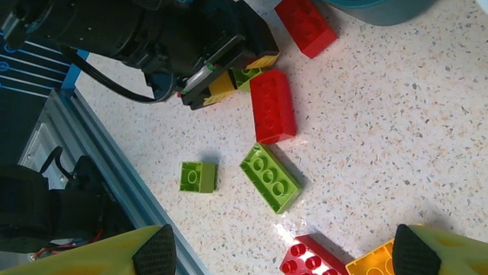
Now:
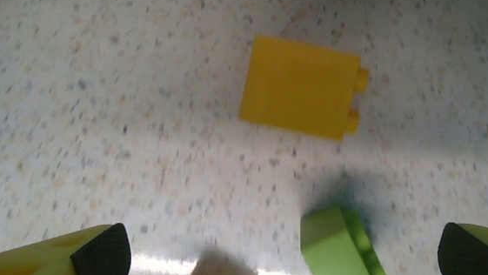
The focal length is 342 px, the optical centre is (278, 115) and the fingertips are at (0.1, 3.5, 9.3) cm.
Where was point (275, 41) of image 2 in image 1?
out of view
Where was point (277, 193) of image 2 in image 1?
out of view
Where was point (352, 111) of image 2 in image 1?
out of view
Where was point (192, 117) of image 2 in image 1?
[475, 132]
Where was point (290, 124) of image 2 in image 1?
out of view
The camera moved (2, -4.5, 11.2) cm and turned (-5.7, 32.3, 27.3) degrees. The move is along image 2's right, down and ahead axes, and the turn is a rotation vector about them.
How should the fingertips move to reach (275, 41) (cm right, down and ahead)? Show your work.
Match in image 1: out of view, so can't triangulate
Depth by eye ≈ 12.1 cm
Right of the camera = (x − centre x) × depth ÷ focal length = (275 − 278) × 12.1 ÷ 342 = -0.1 cm
Down from the camera = (y − centre y) × depth ÷ focal length = (41 − 115) × 12.1 ÷ 342 = -2.6 cm
From the fingertips = (right, down, depth) − fingertips = (-0.1, -2.6, 12.1) − (0.1, 3.5, 9.3) = (-0.2, -6.1, 2.8) cm
Would closing now pinch that exact spot? no
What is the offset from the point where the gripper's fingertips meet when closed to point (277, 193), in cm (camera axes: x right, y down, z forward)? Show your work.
Match in image 1: out of view, so can't triangulate
Depth by eye ≈ 15.6 cm
Right of the camera = (x − centre x) × depth ÷ focal length = (277 − 278) × 15.6 ÷ 342 = 0.0 cm
Down from the camera = (y − centre y) × depth ÷ focal length = (193 − 115) × 15.6 ÷ 342 = 3.6 cm
From the fingertips = (right, down, depth) − fingertips = (0.0, 3.6, 15.6) − (0.1, 3.5, 9.3) = (-0.1, 0.1, 6.3) cm
Would closing now pinch that exact spot? no
